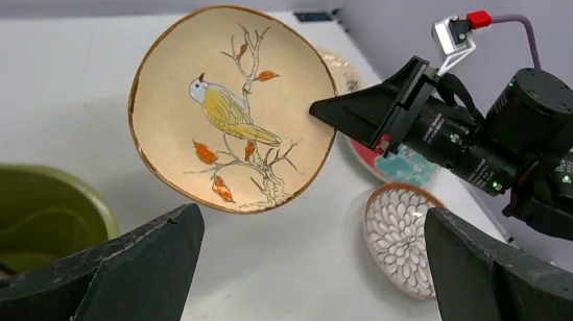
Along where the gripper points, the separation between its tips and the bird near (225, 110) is 22.4cm.
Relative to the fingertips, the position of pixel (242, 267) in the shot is lower.
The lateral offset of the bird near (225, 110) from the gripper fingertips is 9.7cm left.
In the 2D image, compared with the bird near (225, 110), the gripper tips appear lower.
